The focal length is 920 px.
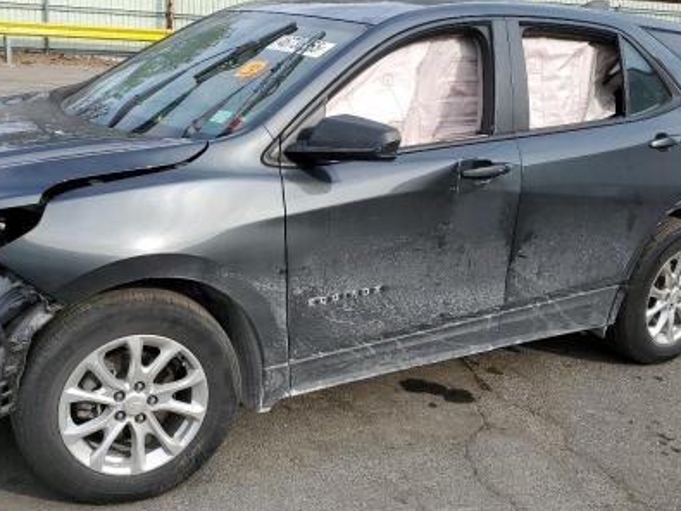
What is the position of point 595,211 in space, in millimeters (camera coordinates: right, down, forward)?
(1153, -199, 4252)

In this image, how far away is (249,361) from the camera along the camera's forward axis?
3.39m

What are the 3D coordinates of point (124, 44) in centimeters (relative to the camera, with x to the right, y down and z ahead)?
(-498, -488, 2105)

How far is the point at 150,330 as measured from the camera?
121 inches

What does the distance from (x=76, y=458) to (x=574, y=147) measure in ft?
8.19

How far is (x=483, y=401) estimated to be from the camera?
430 cm

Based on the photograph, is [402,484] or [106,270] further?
[402,484]

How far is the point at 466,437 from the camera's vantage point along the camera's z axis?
12.9 ft

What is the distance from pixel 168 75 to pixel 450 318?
5.37ft

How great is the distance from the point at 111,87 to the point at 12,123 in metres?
0.64

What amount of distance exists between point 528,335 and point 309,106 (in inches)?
61.3

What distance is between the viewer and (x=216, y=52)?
13.3 feet

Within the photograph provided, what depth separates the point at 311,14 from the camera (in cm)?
407

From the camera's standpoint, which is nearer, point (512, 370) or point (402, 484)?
point (402, 484)

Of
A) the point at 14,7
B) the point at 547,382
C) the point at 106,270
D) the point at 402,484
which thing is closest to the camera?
the point at 106,270

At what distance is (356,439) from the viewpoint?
12.5 feet

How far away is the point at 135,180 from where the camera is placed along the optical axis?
3088mm

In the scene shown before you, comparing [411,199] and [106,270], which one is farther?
[411,199]

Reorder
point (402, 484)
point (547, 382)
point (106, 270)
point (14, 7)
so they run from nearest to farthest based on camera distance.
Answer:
point (106, 270) → point (402, 484) → point (547, 382) → point (14, 7)

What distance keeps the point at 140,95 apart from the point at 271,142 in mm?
906

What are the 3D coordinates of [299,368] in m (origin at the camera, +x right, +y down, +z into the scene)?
(-0.16, 0.43, 3.51)

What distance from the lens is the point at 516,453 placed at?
384 cm

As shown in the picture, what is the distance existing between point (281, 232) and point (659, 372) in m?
2.49
